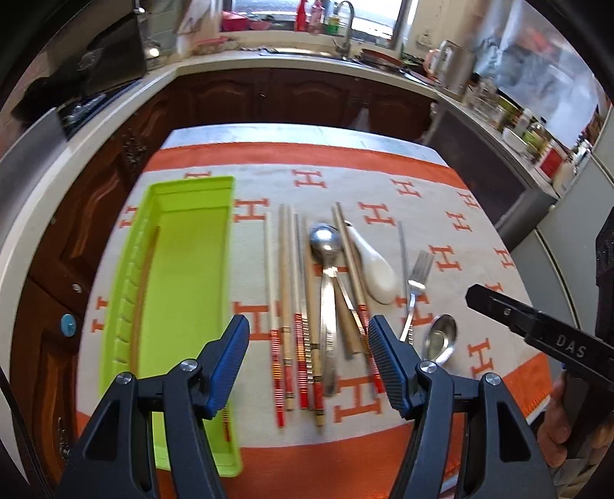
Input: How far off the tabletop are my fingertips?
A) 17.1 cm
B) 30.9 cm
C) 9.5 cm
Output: C)
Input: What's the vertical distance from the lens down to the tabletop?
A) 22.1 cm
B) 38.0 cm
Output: A)
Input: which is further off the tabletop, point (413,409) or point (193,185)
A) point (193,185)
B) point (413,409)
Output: B)
